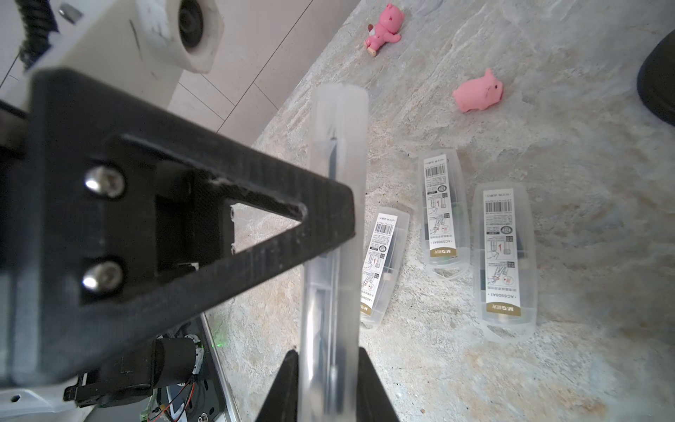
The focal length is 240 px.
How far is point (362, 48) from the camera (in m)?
0.44
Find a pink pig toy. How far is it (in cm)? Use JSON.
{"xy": [383, 34], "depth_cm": 38.5}
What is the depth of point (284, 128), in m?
0.49
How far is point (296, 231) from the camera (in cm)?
6.6
